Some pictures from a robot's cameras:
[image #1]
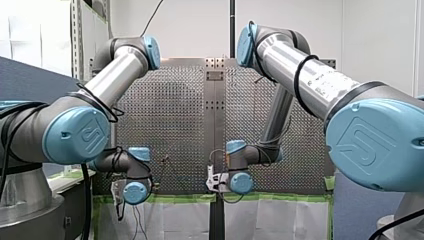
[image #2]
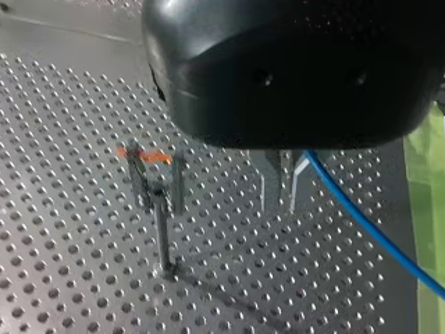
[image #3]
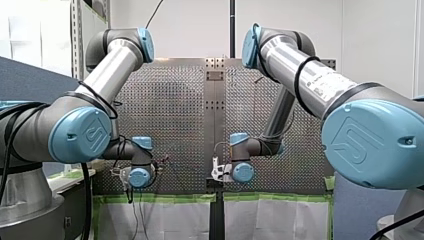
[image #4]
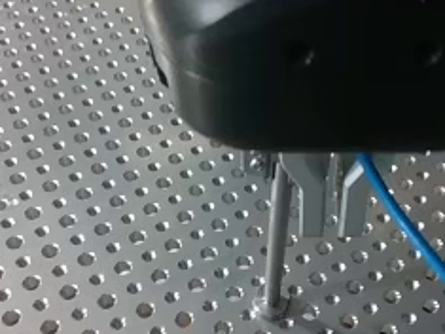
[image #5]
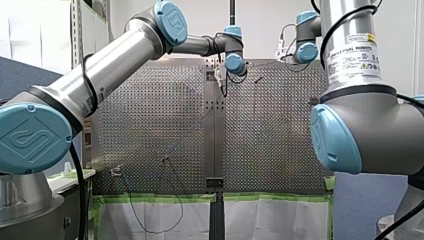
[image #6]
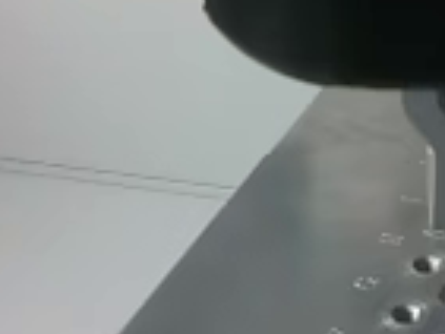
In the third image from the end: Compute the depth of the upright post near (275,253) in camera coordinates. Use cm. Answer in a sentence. Looking through the camera, the upright post near (275,253) is about 25.0 centimeters away.
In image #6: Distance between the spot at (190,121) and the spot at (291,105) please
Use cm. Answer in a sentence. The straight-line distance between the spot at (190,121) and the spot at (291,105) is 17.8 centimeters.
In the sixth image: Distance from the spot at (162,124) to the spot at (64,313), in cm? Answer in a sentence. The distance from the spot at (64,313) to the spot at (162,124) is 33.0 centimeters.
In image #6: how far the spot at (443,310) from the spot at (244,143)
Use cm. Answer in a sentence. Between the spot at (443,310) and the spot at (244,143), the distance is 124.6 centimeters.
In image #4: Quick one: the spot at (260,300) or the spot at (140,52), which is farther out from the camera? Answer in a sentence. In terms of distance to the camera, between the spot at (140,52) and the spot at (260,300) the larger belongs to the spot at (140,52).
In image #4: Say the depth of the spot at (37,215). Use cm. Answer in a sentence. Looking through the camera, the spot at (37,215) is about 33.6 centimeters away.
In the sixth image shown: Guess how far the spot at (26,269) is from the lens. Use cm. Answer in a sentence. From where the picture was taken, the spot at (26,269) is about 145.5 centimeters away.
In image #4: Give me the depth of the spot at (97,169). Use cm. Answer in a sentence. From where the picture was taken, the spot at (97,169) is about 35.5 centimeters away.
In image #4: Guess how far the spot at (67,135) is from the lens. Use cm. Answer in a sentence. Measured from the camera, the spot at (67,135) is 37.1 centimeters away.
